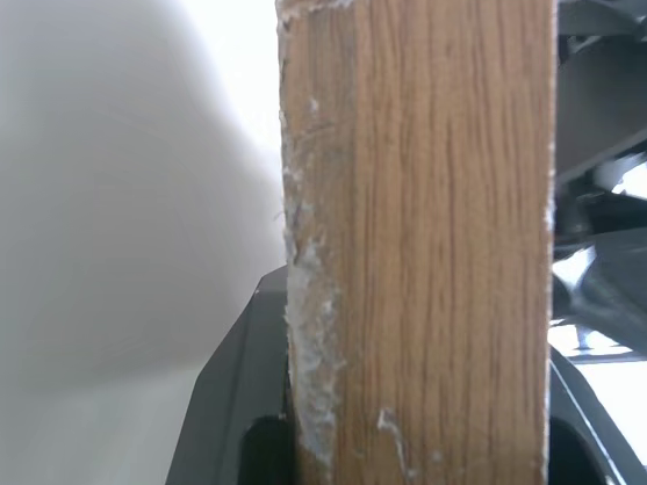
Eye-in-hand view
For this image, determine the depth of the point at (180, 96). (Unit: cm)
about 13.3 cm
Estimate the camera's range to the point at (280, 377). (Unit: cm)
about 6.5 cm
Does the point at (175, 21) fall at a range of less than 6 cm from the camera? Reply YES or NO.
NO
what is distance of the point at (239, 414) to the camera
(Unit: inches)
about 2.4 in
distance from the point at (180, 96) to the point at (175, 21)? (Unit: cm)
about 2.4 cm
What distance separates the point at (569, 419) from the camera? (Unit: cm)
about 6.6 cm
